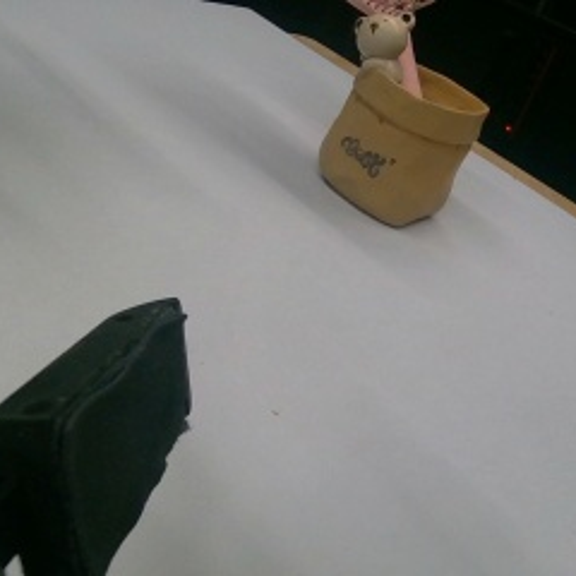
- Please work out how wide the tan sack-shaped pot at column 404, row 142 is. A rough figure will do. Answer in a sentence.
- Edge to edge, the tan sack-shaped pot at column 404, row 142 spans 8 cm.
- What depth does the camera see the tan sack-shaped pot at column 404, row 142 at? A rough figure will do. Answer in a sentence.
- In this image, the depth of the tan sack-shaped pot at column 404, row 142 is roughly 29 cm.
